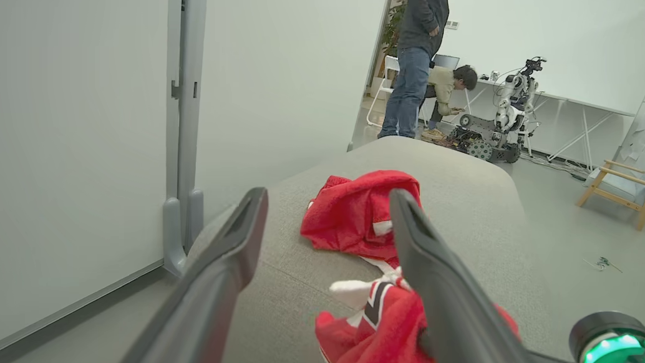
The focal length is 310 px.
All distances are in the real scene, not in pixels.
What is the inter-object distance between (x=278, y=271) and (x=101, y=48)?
45.2 cm

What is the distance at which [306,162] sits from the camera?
1242 millimetres

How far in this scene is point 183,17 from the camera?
589mm

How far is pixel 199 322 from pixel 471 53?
13.768 ft

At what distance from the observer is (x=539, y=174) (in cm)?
268.9

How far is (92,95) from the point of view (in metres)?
0.49

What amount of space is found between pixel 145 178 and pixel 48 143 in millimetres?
190

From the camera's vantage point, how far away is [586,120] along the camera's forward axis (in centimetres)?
314.2

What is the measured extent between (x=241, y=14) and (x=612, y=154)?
4034mm

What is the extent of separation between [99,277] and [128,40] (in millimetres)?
468

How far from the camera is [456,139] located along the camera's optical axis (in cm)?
317.3

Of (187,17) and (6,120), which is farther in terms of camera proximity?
(187,17)

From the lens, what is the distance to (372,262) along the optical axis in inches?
16.15

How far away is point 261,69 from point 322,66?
0.34m

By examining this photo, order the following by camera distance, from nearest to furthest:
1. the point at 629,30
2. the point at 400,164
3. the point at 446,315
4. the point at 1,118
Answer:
the point at 446,315, the point at 1,118, the point at 400,164, the point at 629,30

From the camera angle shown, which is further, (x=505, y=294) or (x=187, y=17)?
(x=187, y=17)

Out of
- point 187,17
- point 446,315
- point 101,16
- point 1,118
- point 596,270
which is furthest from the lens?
point 596,270

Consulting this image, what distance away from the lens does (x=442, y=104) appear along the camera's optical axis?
3.33m

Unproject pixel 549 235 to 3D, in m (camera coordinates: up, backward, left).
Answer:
(-0.279, -1.554, -1.176)

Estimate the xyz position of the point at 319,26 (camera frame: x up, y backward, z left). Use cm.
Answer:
(51.0, -99.1, 0.9)

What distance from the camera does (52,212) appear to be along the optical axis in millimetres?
487

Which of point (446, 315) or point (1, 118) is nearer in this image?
point (446, 315)

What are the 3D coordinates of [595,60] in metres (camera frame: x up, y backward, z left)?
(1.222, -2.970, -2.763)
